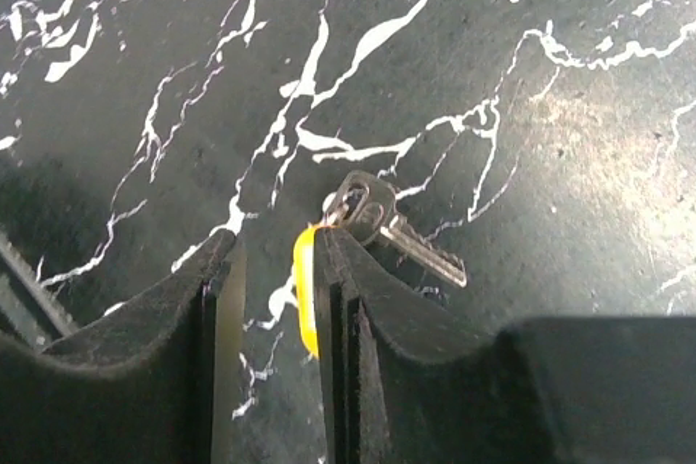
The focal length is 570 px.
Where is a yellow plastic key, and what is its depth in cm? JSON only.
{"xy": [301, 239], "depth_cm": 20.5}
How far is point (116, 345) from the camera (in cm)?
7.3
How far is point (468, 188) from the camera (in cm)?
19.1
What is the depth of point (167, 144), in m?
0.229
